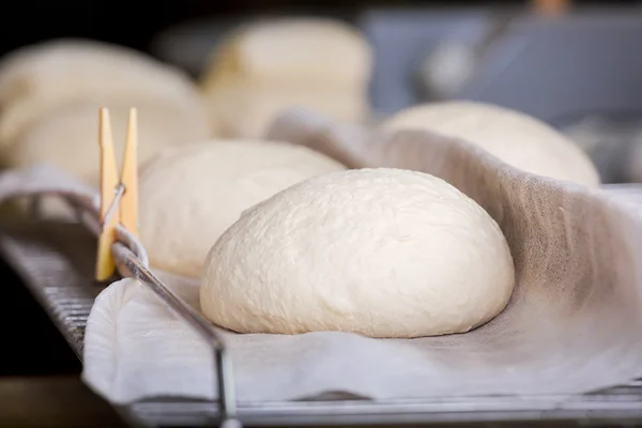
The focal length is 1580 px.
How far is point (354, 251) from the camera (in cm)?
71.9
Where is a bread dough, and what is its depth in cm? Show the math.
Position in the image: (361, 260)
Edges: (207, 269), (508, 251)
Size in pixels = √((508 − 207)² + (269 − 251)²) = 302 px
Physical size ≈ 13.9 cm
Distance from the camera = focal length × physical size / size in pixels = 1580 × 13.9 / 302 = 72.7 cm
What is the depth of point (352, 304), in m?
0.714
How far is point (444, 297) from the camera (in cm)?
72.4
